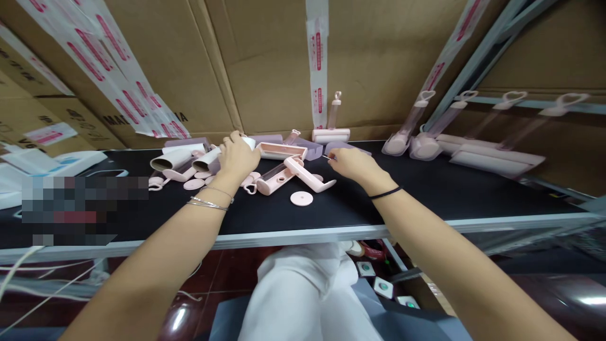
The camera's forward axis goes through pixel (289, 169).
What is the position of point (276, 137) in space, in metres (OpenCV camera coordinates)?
(-0.043, -0.135, 0.479)

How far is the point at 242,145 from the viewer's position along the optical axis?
0.276 metres

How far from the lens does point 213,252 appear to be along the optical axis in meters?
0.873

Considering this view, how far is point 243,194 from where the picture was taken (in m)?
0.285

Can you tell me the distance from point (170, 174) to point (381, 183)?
394 millimetres

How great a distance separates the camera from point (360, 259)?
2.728ft

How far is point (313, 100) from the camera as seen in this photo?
42.8 centimetres

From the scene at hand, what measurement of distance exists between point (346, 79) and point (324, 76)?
0.203 ft

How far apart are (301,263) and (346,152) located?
326mm

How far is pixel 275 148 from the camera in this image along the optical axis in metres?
0.372

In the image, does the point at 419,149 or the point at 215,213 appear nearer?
the point at 215,213

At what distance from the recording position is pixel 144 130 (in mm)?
455

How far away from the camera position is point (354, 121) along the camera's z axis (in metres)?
0.469

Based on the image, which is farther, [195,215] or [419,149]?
[419,149]

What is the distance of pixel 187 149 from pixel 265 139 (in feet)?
0.716

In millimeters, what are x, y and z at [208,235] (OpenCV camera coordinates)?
(-102, 109, 188)

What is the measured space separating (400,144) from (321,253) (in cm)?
43.4

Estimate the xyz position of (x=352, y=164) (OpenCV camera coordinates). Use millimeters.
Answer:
(102, -11, 245)

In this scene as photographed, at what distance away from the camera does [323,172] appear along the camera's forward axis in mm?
368

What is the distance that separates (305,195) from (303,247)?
0.246m
